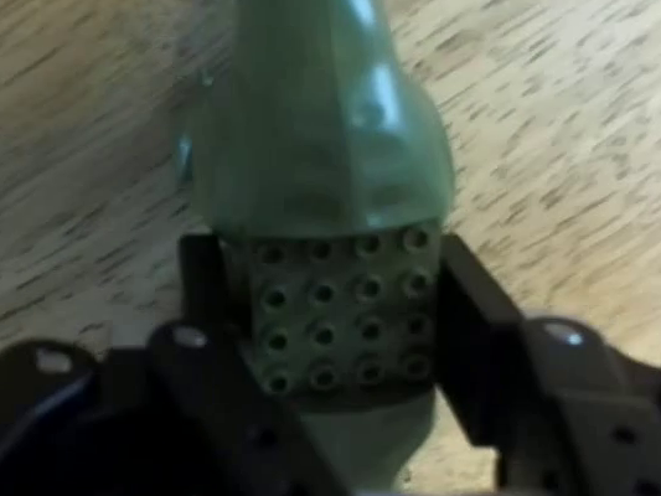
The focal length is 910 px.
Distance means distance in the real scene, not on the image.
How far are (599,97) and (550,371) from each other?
11.2 centimetres

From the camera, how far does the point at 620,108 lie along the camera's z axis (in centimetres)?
22.3

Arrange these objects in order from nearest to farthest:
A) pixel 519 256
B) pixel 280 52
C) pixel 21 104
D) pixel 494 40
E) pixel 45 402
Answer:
pixel 45 402, pixel 280 52, pixel 21 104, pixel 494 40, pixel 519 256

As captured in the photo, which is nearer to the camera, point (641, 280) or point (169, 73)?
point (169, 73)

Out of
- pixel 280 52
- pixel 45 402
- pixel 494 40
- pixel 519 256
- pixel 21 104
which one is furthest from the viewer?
pixel 519 256

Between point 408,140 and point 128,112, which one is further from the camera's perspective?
point 128,112

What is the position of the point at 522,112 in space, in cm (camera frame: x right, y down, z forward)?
(4.2, -3.1, 21.5)

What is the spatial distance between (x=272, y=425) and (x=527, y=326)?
0.05 meters

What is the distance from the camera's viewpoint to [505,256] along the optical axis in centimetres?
23.0

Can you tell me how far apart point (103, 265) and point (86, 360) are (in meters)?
0.08

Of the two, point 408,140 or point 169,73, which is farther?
point 169,73

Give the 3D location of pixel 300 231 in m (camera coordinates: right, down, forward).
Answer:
(-0.005, -0.003, 0.151)

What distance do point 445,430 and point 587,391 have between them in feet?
0.43

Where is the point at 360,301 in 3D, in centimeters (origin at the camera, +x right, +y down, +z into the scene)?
(0.4, 0.9, 15.7)

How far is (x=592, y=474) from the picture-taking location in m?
0.10

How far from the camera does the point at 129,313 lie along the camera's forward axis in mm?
202

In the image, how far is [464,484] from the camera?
0.26 metres

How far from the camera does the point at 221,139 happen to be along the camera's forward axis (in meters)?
0.15

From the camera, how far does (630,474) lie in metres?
0.10

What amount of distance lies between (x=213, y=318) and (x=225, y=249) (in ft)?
0.08

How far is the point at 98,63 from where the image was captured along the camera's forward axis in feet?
0.58

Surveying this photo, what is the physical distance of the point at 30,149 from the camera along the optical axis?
17.9cm
